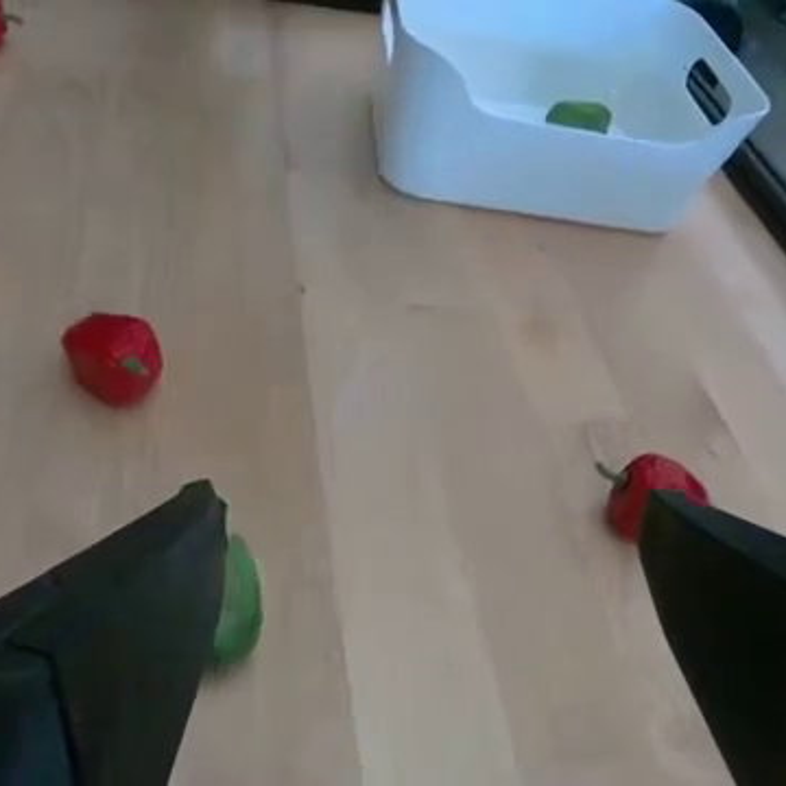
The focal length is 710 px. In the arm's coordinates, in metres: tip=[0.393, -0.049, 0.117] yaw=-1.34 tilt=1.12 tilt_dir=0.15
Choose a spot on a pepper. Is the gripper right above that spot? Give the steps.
Pepper: pixel (112, 339)
Where the gripper would land: (337, 755)
Error right in the image ≈ -0.088 m
Error up in the image ≈ 0.119 m
Image right, in the arm's axes = (cos(yaw), sin(yaw)) = (cos(-1.34), sin(-1.34)) = (0.229, -0.973)
Image up, in the arm's axes = (-sin(yaw), cos(yaw)) = (0.973, 0.229)
Move = error right · image right + error up · image up = -0.088 · (0.229, -0.973) + 0.119 · (0.973, 0.229) = (0.096, 0.113) m
Target = tip + move = (0.393, -0.049) + (0.096, 0.113) = (0.489, 0.064) m
Distance to move = √(0.096² + 0.113²) = 0.148 m
Lined up (within 0.02 m)? 0.148 ≥ 0.02, so no
